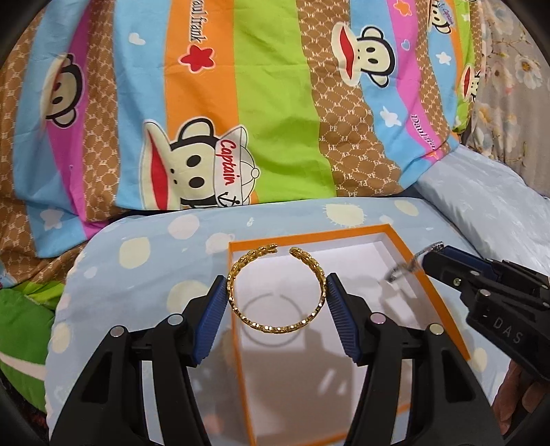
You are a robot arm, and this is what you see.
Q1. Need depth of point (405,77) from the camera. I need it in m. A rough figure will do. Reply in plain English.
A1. The camera sees point (405,77) at a depth of 0.41 meters.

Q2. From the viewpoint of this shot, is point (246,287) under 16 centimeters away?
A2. no

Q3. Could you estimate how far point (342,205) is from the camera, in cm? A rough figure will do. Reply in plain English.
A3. Seen from the camera, point (342,205) lies at a depth of 33 centimeters.

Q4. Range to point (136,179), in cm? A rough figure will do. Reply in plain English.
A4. The range from the camera to point (136,179) is 32 centimeters.

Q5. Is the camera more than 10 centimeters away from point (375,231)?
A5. yes

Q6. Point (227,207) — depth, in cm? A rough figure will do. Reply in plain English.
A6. The depth of point (227,207) is 32 centimeters.

